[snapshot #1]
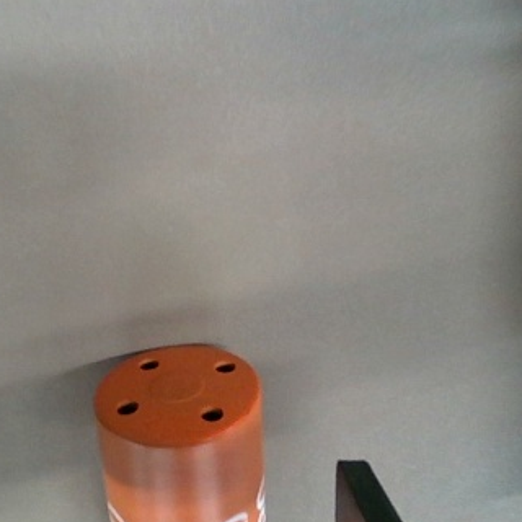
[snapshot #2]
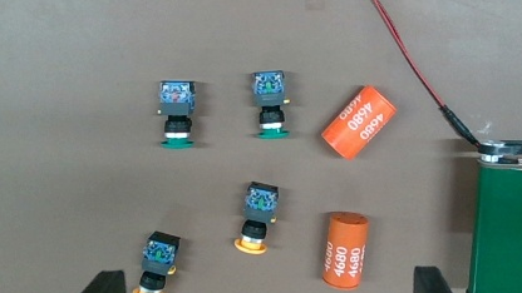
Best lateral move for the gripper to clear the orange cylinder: left.
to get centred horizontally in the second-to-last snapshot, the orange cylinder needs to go right.
